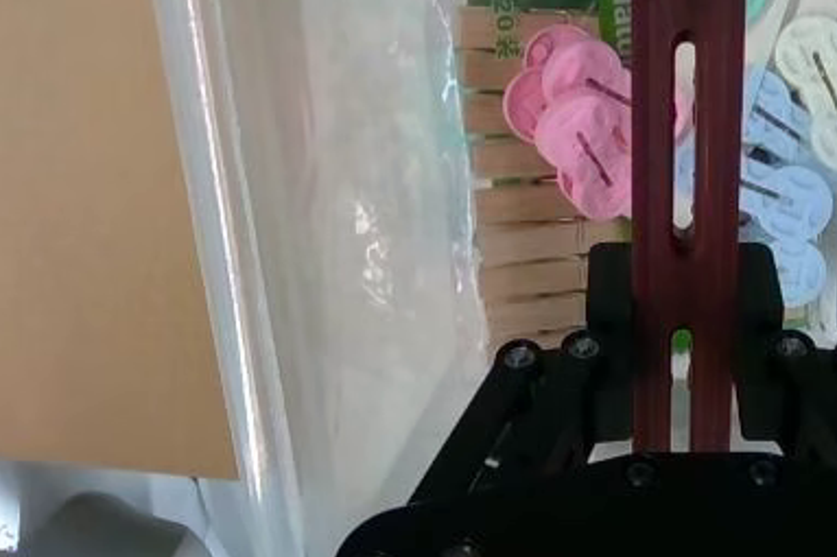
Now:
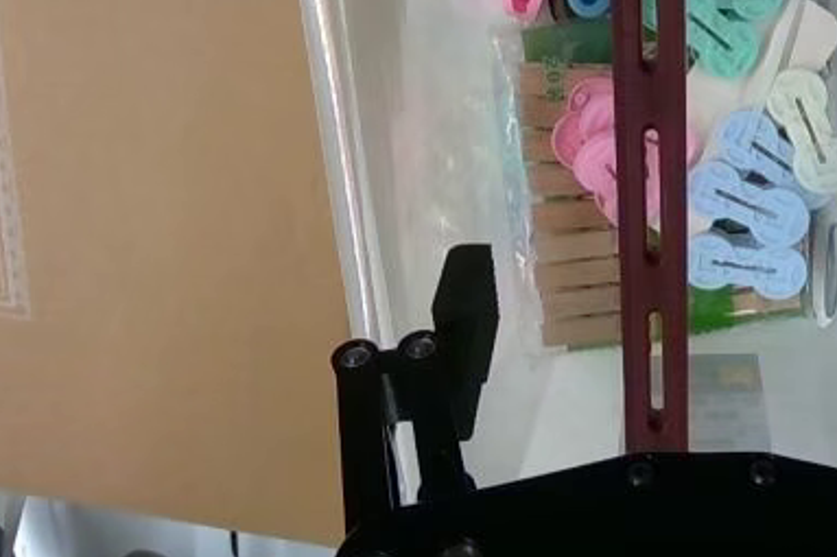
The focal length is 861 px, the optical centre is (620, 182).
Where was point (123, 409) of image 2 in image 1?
[32, 360]
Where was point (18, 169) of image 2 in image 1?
out of view
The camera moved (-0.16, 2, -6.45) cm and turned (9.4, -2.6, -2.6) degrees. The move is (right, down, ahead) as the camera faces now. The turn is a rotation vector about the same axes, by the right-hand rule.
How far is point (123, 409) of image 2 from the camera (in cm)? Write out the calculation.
Match in image 1: (32, 360)
Lens distortion: small
With the camera's turn undone = (32, 360) rotated by (-9.4, 2.6, 2.6) degrees = (52, 479)
Parallax in x = 52 - 123 = -71 px
Pixels from centre = 52 - 620 = -568 px
Depth = (focal length * move right - pixels from centre * move ahead) / parallax = (861 * (-0.16) - (-568) * (-6.45)) / (-71) = (-137.76 - 3663.6) / (-71) = -3801.36 / (-71) = 53.5 cm
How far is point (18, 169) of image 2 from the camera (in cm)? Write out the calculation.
Match in image 1: out of view, so can't triangulate
Depth by eye ~ 48.0 cm
